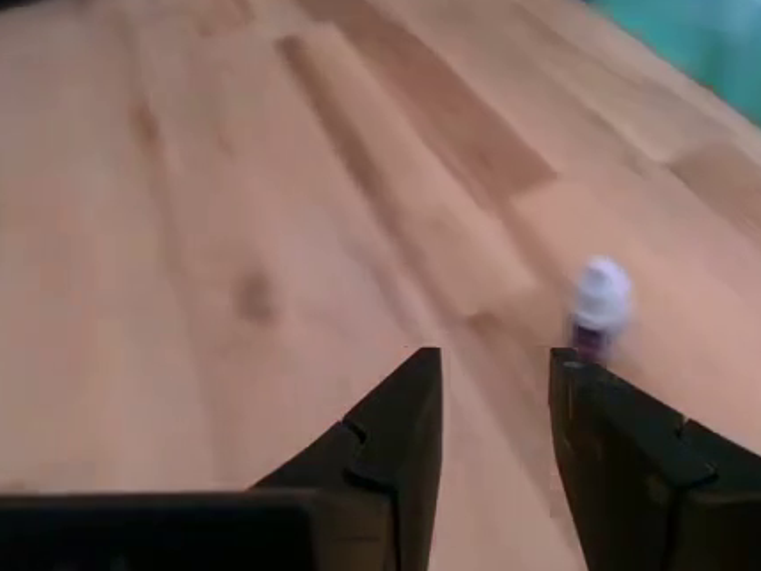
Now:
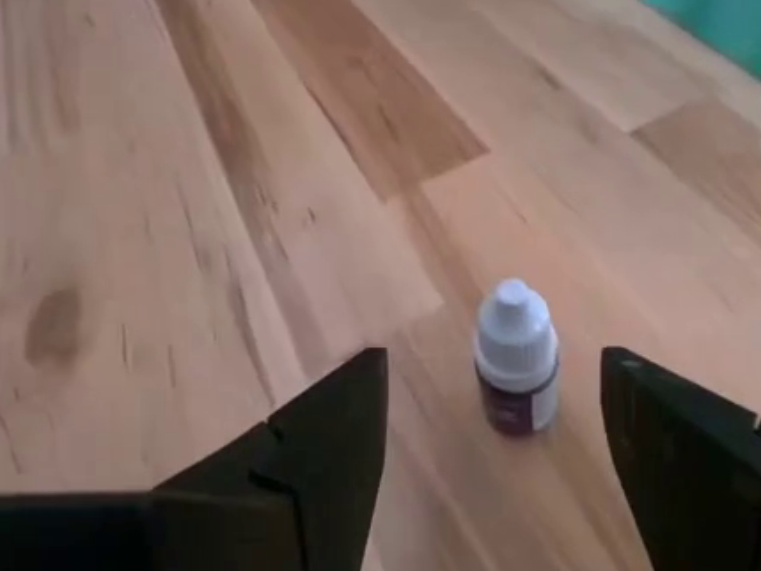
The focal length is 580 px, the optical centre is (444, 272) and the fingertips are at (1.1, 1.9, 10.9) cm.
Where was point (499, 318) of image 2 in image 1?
[597, 284]
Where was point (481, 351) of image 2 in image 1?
[581, 307]
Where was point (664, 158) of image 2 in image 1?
[689, 185]
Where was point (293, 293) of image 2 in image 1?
[425, 276]
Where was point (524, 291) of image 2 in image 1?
[608, 264]
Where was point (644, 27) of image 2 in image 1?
[672, 84]
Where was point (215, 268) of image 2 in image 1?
[363, 259]
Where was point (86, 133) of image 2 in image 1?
[243, 161]
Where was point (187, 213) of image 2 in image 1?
[334, 220]
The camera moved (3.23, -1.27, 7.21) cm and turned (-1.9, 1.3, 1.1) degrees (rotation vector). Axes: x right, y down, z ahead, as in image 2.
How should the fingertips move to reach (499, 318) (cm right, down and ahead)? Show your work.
Same point in image 1: (597, 284)
Lens distortion: small
Without the rotation = (597, 284) rotated by (1.9, -1.3, -1.1) degrees = (583, 262)
Shift in x = 583 − 499 = 84 px
Pixels from centre = 583 − 444 = 139 px
Depth = (focal length × move right − pixels from centre × move ahead) ÷ shift = (580 × 3.23 − 139 × 7.21) ÷ 84 = (1873.4 − 1002.19) ÷ 84 = 871.21 ÷ 84 = 10.4 cm
Right of the camera = (x − centre x) × depth ÷ focal length = (499 − 444) × 10.4 ÷ 580 = 1.0 cm
Down from the camera = (y − centre y) × depth ÷ focal length = (318 − 272) × 10.4 ÷ 580 = 0.8 cm
From the fingertips = (right, down, depth) − fingertips = (1.0, 0.8, 10.4) − (1.1, 1.9, 10.9) = (-0.1, -1.1, -0.5) cm
Between the fingers? maybe
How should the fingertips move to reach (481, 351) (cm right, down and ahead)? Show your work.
Same point in image 1: (581, 307)
Lens distortion: small
Without the rotation = (581, 307) rotated by (1.9, -1.3, -1.1) degrees = (567, 285)
Shift in x = 567 − 481 = 86 px
Pixels from centre = 567 − 444 = 123 px
Depth = (focal length × move right − pixels from centre × move ahead) ÷ shift = (580 × 3.23 − 123 × 7.21) ÷ 86 = (1873.4 − 886.83) ÷ 86 = 986.57 ÷ 86 = 11.5 cm
Right of the camera = (x − centre x) × depth ÷ focal length = (481 − 444) × 11.5 ÷ 580 = 0.7 cm
Down from the camera = (y − centre y) × depth ÷ focal length = (351 − 272) × 11.5 ÷ 580 = 1.6 cm
From the fingertips = (right, down, depth) − fingertips = (0.7, 1.6, 11.5) − (1.1, 1.9, 10.9) = (-0.4, -0.3, 0.6) cm
Between the fingers? maybe
